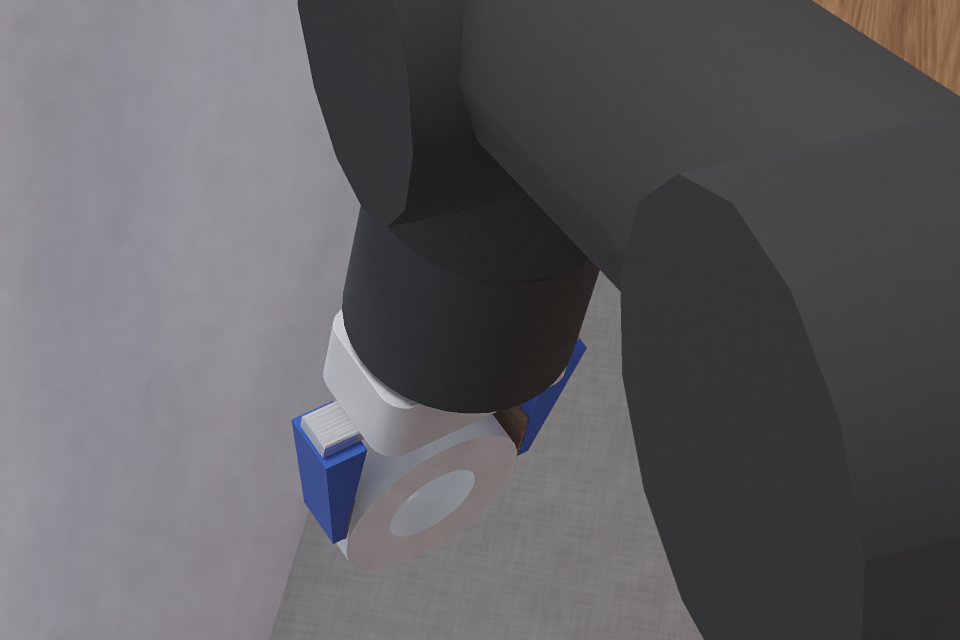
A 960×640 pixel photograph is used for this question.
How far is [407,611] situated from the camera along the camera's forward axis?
1.999 meters

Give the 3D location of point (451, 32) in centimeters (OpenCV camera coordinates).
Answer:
(-0.7, -6.6, 61.7)

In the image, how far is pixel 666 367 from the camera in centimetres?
45.6

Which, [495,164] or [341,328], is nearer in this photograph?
[495,164]

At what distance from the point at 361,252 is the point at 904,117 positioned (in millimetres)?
289

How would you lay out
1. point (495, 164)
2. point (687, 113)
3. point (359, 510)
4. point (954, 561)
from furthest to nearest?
point (359, 510) → point (495, 164) → point (687, 113) → point (954, 561)

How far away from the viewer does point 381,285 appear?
733 millimetres

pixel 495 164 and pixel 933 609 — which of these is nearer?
pixel 933 609

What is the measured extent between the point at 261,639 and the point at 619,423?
1.228 feet

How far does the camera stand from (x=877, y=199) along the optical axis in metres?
0.413

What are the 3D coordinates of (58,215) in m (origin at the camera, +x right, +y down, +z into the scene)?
(-0.196, -0.049, 1.242)

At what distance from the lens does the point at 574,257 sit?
708 millimetres

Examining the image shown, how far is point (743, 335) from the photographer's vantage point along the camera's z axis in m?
0.419

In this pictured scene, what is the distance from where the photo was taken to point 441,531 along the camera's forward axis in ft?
2.849

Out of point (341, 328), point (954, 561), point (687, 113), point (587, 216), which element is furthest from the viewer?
point (341, 328)

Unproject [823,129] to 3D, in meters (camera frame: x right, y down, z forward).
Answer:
(0.061, -0.034, 0.475)

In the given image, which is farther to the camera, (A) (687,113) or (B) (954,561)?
(A) (687,113)

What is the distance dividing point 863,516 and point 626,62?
0.552ft

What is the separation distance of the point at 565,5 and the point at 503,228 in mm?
124

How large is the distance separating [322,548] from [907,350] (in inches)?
65.56

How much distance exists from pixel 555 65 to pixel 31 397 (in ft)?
2.355

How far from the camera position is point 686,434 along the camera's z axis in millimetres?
453

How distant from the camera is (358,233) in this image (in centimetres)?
74.2
